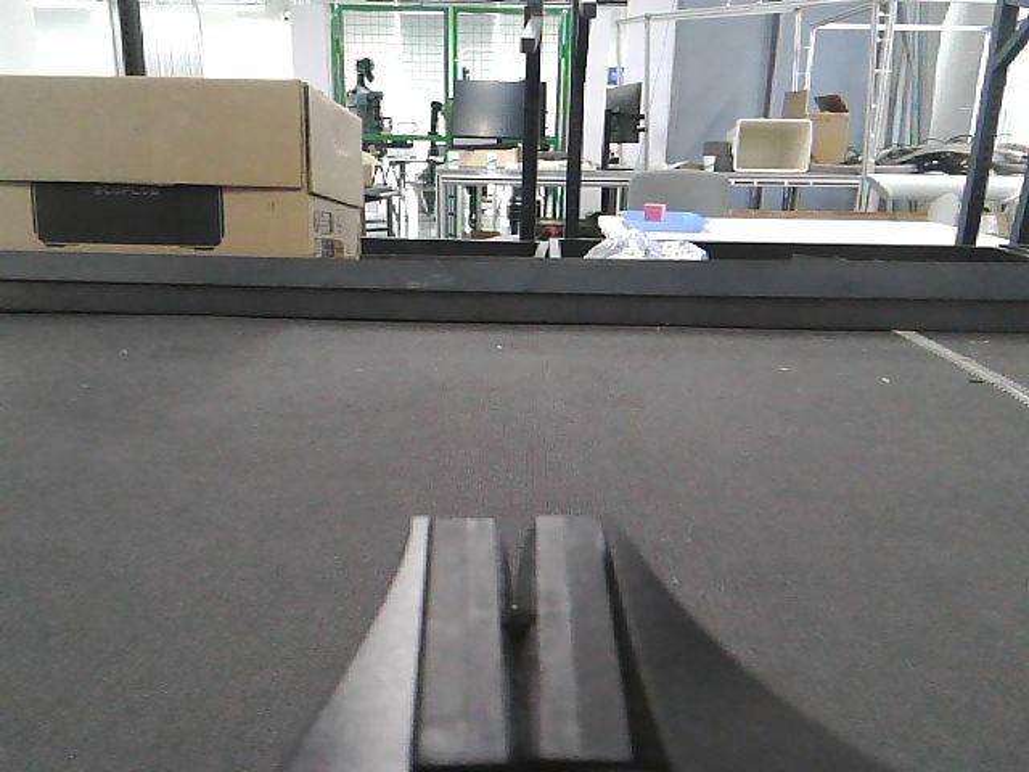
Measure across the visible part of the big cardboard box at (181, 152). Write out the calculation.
Physical size ≈ 21.0 cm
Edge pixels: (179, 252), (183, 78)
Size in the image = sqrt((183 - 179)^2 + (252 - 78)^2) = 174 px
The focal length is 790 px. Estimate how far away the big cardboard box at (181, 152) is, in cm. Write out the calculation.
Distance = focal length * physical size / size in the image = 790 * 21.0 / 174 = 95.3 cm
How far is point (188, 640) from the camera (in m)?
0.377
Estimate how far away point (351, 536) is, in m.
0.475
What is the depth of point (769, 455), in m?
0.598
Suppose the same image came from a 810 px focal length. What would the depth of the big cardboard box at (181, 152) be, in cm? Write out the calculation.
Distance = focal length * physical size / size in the image = 810 * 21.0 / 174 = 97.8 cm
